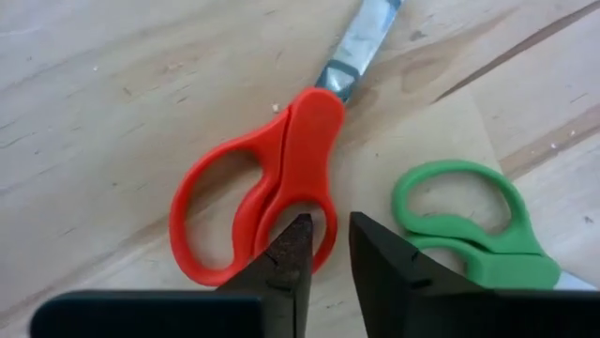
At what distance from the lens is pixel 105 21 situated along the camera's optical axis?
0.285ft

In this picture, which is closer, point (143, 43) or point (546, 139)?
point (143, 43)

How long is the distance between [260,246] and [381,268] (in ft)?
0.14

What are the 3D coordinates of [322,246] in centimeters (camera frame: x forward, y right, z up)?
(10.8, 0.7, -2.6)

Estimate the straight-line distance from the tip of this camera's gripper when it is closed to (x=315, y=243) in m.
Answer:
0.009

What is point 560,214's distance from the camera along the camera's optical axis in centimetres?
12.2

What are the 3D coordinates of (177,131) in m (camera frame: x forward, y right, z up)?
(0.096, -0.040, 0.013)

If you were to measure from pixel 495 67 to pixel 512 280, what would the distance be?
0.08m

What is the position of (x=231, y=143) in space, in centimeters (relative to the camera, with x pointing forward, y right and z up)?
(9.7, -2.3, 0.9)

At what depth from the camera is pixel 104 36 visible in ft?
0.29

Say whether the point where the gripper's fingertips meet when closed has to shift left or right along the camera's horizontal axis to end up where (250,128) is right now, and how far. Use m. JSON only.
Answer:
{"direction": "left", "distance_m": 0.027}

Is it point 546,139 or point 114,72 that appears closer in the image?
point 114,72

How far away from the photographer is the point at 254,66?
0.10m

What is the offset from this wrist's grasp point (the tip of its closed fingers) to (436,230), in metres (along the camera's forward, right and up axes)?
(0.004, 0.040, -0.003)

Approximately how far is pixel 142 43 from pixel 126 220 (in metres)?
0.06

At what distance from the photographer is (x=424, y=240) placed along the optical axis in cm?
11.3

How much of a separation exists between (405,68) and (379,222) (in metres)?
0.06

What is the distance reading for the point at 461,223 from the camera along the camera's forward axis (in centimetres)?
11.5

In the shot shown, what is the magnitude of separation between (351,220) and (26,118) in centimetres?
10.4

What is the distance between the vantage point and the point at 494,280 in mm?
121

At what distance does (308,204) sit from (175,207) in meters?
0.04

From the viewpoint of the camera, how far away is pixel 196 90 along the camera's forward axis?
9.5 cm

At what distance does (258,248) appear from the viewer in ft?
0.34

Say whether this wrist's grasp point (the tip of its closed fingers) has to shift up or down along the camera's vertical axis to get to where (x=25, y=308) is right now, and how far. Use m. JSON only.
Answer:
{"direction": "down", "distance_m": 0.027}

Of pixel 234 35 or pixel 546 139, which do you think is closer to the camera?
pixel 234 35
